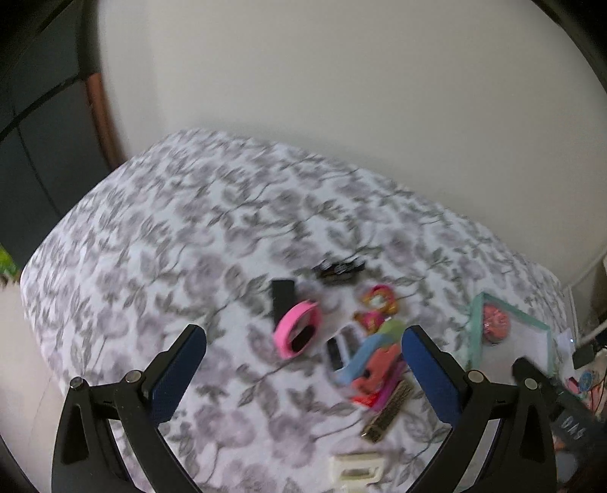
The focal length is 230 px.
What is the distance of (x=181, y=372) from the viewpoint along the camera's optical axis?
79mm

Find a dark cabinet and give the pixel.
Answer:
(34, 152)

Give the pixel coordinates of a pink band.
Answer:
(298, 334)

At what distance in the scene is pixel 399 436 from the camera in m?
0.193

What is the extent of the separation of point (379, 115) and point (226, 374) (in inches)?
20.79

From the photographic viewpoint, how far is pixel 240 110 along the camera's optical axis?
53.3 centimetres

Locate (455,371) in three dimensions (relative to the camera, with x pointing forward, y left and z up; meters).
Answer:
(0.065, -0.057, -0.041)

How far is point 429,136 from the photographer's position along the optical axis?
14.87 inches

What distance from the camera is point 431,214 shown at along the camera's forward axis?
41.5 cm

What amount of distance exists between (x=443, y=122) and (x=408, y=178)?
0.520 feet

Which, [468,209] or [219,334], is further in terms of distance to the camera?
[468,209]

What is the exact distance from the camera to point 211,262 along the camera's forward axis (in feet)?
1.029

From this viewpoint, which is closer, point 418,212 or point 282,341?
point 282,341

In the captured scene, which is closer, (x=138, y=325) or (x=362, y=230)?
(x=138, y=325)

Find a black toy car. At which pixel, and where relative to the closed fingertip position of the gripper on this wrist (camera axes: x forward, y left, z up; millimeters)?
(340, 270), offset (160, -48, 22)

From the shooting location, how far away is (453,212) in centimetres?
42.7

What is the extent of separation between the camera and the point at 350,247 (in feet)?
1.143

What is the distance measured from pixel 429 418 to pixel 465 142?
48.7cm

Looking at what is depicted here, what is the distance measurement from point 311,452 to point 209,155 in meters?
0.599

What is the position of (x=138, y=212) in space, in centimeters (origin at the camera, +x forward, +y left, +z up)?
(36.9, 32.2, 9.4)
